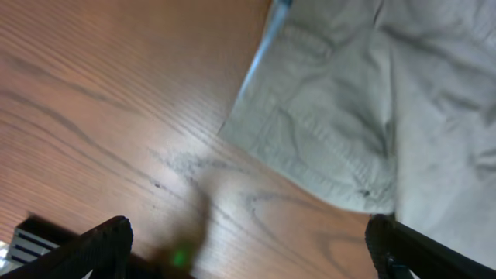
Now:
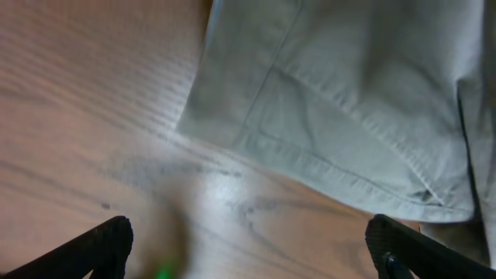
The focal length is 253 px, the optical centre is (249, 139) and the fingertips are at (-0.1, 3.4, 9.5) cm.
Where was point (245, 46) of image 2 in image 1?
[262, 93]
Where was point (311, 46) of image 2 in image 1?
[299, 97]
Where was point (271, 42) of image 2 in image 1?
[277, 92]
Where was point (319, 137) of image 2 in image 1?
[301, 149]
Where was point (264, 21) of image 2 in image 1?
[275, 81]
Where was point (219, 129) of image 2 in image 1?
[243, 138]
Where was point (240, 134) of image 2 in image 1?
[254, 143]
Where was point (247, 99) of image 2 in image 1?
[260, 122]
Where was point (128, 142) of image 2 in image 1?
[182, 143]
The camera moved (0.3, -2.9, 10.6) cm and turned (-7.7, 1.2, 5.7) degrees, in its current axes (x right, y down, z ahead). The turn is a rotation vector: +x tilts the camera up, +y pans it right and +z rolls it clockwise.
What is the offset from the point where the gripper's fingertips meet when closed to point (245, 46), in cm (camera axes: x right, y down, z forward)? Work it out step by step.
Same point in image 1: (262, 93)
Lens distortion: small, but the parallax is too slight for a reliable depth
Depth ≈ 13.3 cm
Right of the camera = (x - centre x) × depth / focal length = (245 - 249) × 13.3 / 253 = -0.2 cm
Down from the camera = (y - centre y) × depth / focal length = (46 - 139) × 13.3 / 253 = -4.9 cm
From the fingertips = (right, down, depth) - fingertips = (-0.2, -4.9, 13.3) - (-0.1, 3.4, 9.5) = (-0.1, -8.3, 3.8) cm
Between the fingers? no
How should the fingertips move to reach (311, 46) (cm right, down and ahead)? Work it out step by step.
Same point in image 1: (299, 97)
Lens distortion: small, but the parallax is too slight for a reliable depth
Depth ≈ 13.3 cm
Right of the camera = (x - centre x) × depth / focal length = (311 - 249) × 13.3 / 253 = 3.3 cm
Down from the camera = (y - centre y) × depth / focal length = (46 - 139) × 13.3 / 253 = -4.9 cm
From the fingertips = (right, down, depth) - fingertips = (3.3, -4.9, 13.3) - (-0.1, 3.4, 9.5) = (3.4, -8.3, 3.8) cm
Between the fingers? no
